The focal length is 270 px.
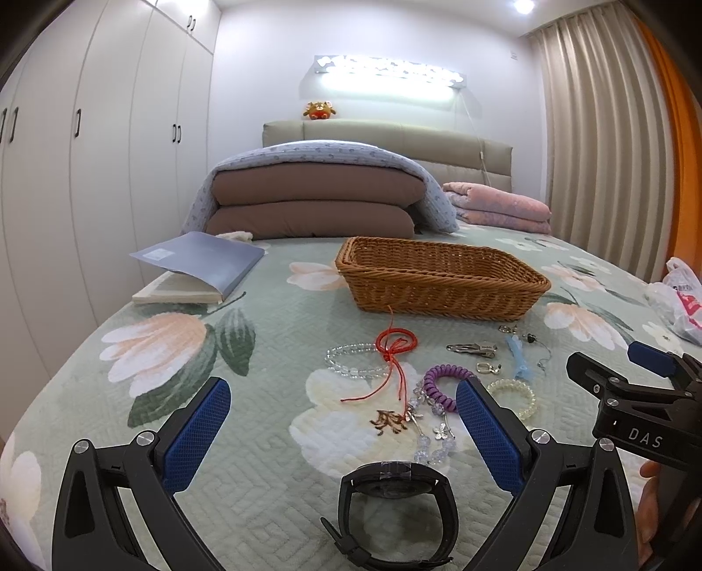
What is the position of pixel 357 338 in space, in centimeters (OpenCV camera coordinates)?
(1.2, 4.0, 28.7)

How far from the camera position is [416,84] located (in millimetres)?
1557

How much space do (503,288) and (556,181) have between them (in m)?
2.310

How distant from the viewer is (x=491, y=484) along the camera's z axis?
0.414 feet

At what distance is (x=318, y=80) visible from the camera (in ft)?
5.066

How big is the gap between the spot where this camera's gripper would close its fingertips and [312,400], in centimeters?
9.0

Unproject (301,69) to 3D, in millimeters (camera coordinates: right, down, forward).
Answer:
(-341, -1772, 1495)

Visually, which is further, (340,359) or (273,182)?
(273,182)

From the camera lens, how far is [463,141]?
160.5cm

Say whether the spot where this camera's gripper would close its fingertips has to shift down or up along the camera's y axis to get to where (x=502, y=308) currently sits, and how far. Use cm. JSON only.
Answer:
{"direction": "up", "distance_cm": 2.5}

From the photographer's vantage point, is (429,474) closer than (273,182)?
Yes

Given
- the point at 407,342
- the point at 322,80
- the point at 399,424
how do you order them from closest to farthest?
1. the point at 399,424
2. the point at 407,342
3. the point at 322,80

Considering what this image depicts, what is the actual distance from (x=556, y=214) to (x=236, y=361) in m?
2.521

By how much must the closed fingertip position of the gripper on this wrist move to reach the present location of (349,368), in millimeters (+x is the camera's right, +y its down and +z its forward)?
(4, 26, 111)

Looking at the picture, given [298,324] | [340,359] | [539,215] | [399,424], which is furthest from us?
[539,215]

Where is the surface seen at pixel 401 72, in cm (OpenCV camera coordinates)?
(42.2, -171.8, 147.1)

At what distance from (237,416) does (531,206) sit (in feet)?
5.478

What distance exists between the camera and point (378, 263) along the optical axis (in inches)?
18.04

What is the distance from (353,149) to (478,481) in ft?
2.595

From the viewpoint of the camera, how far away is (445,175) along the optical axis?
1694mm

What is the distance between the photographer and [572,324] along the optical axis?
30.8 cm

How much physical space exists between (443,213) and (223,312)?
75.0 cm

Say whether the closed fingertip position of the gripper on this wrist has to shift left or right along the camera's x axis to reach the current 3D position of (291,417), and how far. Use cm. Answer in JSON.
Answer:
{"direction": "left", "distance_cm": 4.0}

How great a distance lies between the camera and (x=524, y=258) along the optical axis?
2.213ft

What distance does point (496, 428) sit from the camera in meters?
0.072

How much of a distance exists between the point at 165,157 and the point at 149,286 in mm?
1365

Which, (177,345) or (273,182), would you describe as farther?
(273,182)
